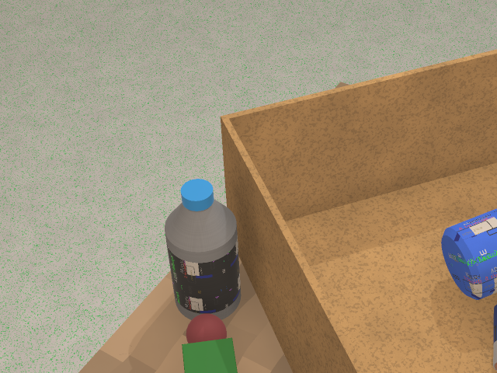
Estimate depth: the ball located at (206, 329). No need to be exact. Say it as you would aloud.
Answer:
seventy-seven centimetres
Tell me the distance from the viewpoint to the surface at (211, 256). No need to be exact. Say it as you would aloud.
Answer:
seventy-six centimetres
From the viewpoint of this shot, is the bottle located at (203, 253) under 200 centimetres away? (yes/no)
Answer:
yes
